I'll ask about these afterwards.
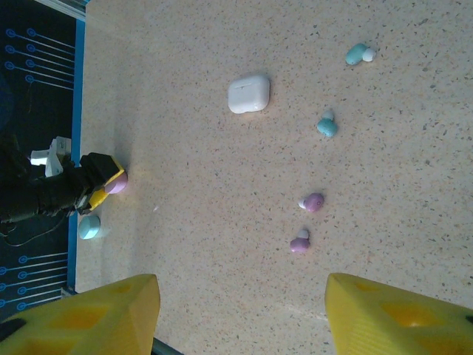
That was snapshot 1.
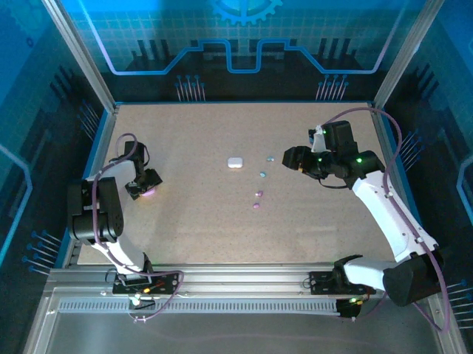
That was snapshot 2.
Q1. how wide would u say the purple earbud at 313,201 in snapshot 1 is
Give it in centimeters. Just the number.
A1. 2.6

